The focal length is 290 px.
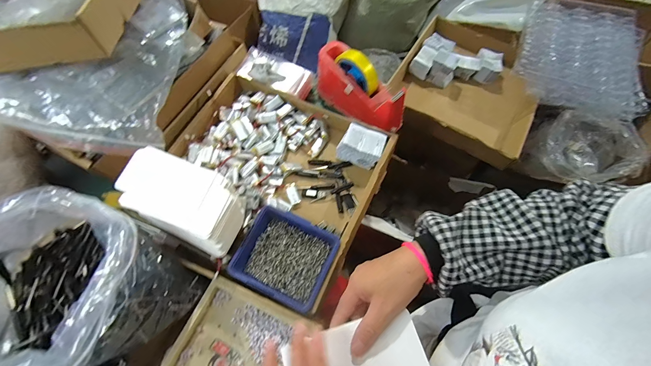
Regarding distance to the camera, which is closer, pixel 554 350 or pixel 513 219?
pixel 554 350

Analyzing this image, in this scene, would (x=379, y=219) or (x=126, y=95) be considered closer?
(x=126, y=95)

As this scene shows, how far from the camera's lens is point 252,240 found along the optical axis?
469mm

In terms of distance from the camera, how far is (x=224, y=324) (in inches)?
18.37

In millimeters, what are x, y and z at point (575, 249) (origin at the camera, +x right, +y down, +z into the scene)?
(233, 62, 270)

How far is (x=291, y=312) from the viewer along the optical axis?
0.424 meters

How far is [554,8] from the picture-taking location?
2.646 ft

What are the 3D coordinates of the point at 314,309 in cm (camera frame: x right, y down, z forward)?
(-1.6, 18.6, 42.7)

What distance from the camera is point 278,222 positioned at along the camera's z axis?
1.615 feet

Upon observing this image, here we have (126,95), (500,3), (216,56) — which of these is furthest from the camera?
(500,3)

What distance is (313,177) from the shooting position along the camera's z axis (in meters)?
0.567

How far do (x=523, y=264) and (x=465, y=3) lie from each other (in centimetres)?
124.1

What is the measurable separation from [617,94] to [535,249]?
711 mm

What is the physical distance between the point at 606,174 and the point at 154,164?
1.025m

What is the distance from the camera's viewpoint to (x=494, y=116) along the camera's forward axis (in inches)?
31.64

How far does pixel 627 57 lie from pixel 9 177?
133.6cm

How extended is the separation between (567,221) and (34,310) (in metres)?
0.652

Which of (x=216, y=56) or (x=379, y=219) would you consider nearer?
(x=216, y=56)

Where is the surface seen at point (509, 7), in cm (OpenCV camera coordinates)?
(67.4, -64.5, 106.7)

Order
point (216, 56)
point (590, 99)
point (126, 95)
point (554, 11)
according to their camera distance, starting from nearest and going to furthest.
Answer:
point (126, 95) → point (216, 56) → point (590, 99) → point (554, 11)

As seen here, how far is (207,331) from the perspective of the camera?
0.460 meters

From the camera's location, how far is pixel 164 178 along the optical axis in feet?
1.439

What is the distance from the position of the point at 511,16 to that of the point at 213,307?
1.329m
